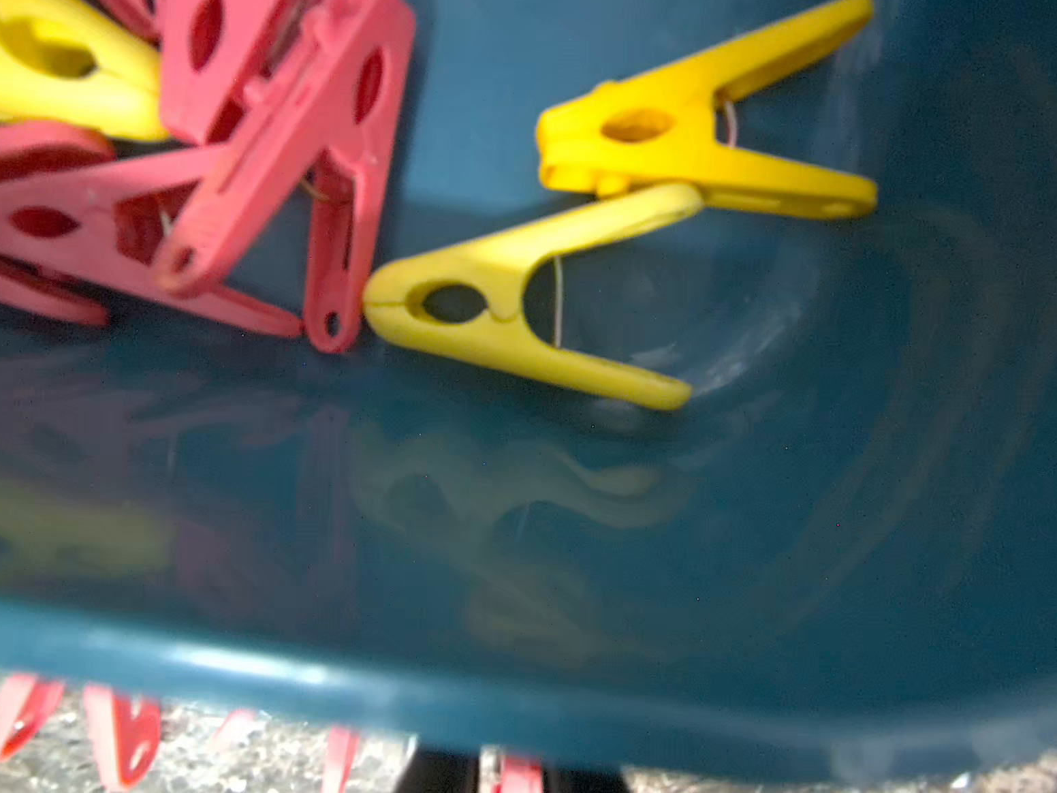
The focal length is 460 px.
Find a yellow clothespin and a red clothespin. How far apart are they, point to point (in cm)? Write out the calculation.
Yellow clothespin: at (625, 138), depth ≈ 7.8 cm
Red clothespin: at (80, 223), depth ≈ 7.8 cm
Offset in the image plane ≈ 9.4 cm
Depth offset = 7.8 − 7.8 = 0.0 cm
Straight-line distance = √(offset in the image plane² + depth offset²) = √(9.4² + 0.0²) = 9.4 cm
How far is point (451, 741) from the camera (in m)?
0.031
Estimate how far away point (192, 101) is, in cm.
7.4
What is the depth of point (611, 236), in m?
0.076
